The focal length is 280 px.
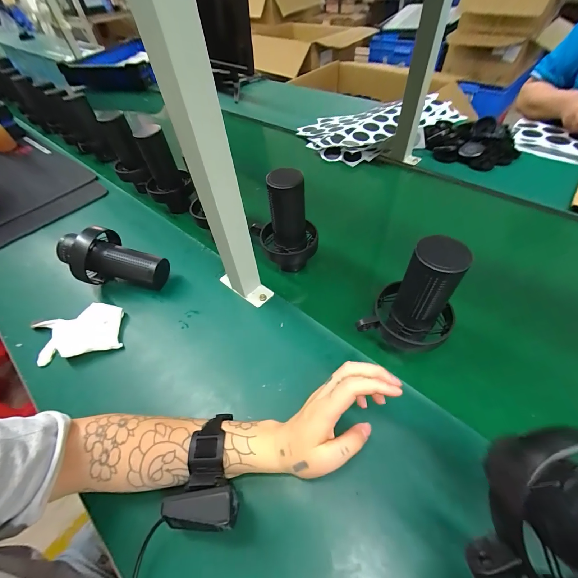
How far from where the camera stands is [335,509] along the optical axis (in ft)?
1.01

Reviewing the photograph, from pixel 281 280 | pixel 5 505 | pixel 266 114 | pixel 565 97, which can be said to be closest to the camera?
pixel 5 505

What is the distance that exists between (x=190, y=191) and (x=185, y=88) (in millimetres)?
327

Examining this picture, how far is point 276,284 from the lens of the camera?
0.53 metres

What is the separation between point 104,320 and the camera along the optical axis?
446mm

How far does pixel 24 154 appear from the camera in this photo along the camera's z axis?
32.75 inches

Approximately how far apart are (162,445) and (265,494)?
4.97 inches

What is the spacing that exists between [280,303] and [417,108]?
21.59 inches

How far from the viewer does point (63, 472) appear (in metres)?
0.27

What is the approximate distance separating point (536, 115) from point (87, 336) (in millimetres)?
1147

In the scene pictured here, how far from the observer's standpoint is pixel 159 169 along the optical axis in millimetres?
575

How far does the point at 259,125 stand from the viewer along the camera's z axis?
87.6 centimetres

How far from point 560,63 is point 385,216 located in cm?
54.5

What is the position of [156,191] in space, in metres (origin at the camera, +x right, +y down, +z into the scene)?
(-0.283, -0.209, 0.598)

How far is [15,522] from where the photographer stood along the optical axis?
0.773ft

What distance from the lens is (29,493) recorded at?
236 mm

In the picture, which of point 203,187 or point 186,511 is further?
point 203,187

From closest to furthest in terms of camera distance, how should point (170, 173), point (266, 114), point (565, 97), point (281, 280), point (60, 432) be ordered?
1. point (60, 432)
2. point (281, 280)
3. point (170, 173)
4. point (565, 97)
5. point (266, 114)

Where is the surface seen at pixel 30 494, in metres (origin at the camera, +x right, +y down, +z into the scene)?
(-0.219, 0.174, 0.237)

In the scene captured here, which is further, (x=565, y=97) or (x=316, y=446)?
(x=565, y=97)

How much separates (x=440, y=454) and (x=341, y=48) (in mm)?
1918

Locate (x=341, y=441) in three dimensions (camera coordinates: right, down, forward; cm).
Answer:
(5.0, 14.5, 26.5)

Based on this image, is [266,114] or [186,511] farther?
[266,114]
